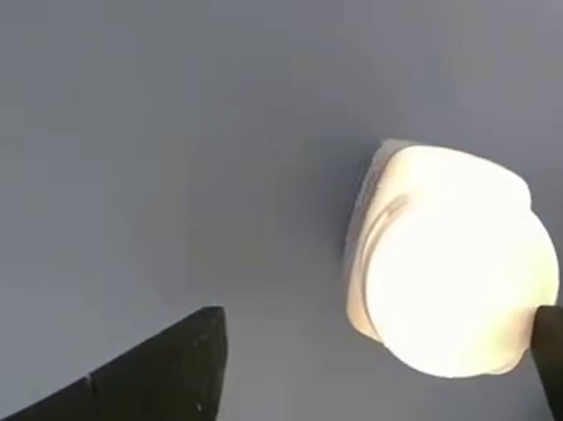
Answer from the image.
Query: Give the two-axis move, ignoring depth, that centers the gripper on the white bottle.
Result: right by 1.1 cm, up by 1.7 cm
